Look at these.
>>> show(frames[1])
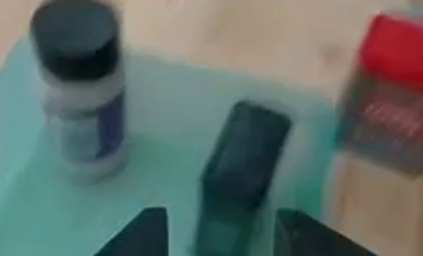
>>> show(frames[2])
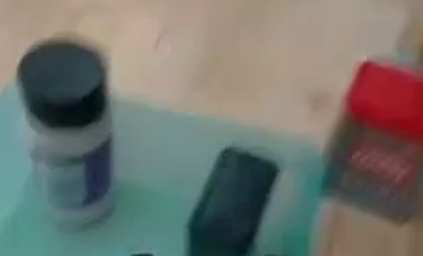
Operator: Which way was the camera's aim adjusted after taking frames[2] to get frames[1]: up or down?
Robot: down
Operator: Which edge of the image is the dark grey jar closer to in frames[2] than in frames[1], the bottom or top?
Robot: bottom
